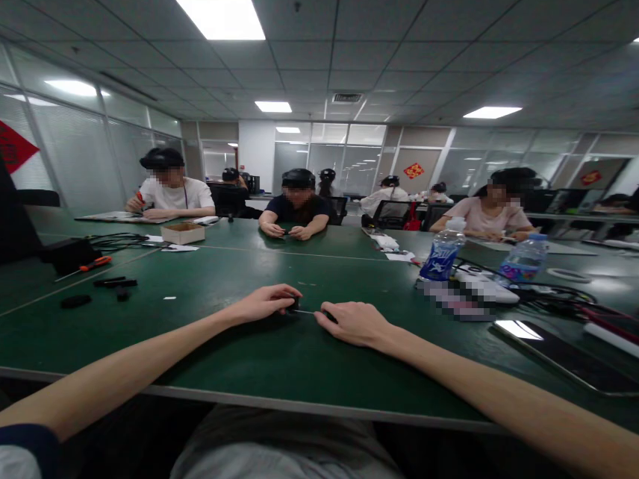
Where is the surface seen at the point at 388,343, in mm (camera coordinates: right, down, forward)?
(94, 193, 329)

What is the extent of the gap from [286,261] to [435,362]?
534 mm

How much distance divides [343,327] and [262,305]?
135 mm

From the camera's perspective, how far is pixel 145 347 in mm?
238

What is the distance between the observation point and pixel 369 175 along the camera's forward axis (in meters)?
5.621

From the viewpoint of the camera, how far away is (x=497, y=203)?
4.773ft

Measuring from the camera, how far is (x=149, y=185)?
4.529 feet

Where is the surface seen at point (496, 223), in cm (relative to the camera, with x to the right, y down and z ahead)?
(107.4, -12.7, 159.4)

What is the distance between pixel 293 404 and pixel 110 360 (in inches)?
8.50

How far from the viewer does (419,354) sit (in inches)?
12.30

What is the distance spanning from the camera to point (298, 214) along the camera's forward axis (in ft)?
4.548

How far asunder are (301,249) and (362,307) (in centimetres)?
57.4

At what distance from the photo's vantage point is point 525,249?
67.1 centimetres

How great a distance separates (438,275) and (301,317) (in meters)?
0.417

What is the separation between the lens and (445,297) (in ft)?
1.966

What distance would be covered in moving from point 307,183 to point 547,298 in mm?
1076

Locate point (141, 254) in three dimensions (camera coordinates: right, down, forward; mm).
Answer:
(-560, 60, 658)

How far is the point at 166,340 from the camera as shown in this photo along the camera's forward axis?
0.260m
